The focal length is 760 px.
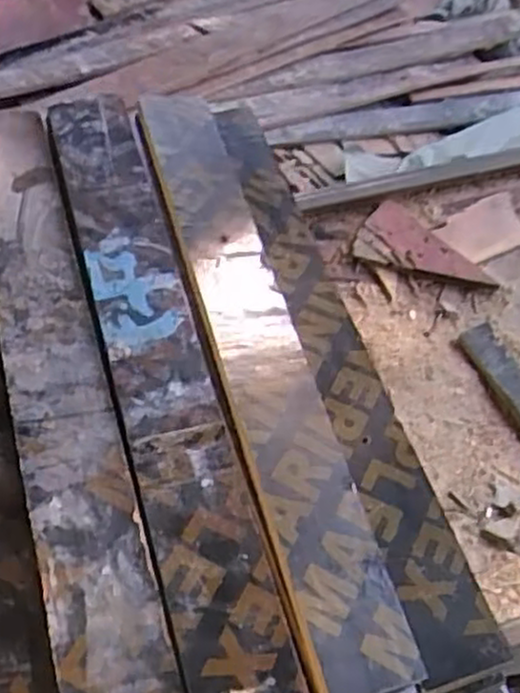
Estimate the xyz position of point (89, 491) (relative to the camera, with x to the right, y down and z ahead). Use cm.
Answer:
(-10.3, 8.7, 45.6)

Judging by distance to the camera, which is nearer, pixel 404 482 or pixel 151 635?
pixel 151 635

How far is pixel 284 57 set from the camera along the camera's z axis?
6.190 feet

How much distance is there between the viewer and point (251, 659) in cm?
40.8

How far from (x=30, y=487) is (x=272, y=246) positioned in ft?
0.90

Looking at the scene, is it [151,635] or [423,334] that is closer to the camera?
[151,635]

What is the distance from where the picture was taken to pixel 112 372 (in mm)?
504

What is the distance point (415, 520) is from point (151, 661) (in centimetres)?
19.1

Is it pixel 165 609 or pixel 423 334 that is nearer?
pixel 165 609

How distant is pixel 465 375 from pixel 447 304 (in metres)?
0.09

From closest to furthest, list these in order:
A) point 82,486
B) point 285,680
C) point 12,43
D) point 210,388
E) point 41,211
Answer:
point 285,680
point 82,486
point 210,388
point 41,211
point 12,43

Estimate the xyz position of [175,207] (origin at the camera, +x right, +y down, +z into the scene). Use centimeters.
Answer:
(-6.6, -10.8, 60.3)

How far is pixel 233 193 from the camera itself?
63.2 centimetres

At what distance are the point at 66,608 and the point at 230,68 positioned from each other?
1643mm

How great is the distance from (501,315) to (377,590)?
0.44 meters

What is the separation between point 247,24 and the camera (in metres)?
1.90

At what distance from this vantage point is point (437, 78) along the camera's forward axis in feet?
6.41

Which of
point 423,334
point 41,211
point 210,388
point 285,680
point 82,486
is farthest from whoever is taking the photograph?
point 423,334

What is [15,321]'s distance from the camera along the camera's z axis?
52.1 cm

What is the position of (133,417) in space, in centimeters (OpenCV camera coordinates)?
(-8.0, 4.5, 48.3)

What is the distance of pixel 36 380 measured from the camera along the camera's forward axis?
1.626ft

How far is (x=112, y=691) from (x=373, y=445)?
233mm

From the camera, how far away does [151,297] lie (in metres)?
0.54
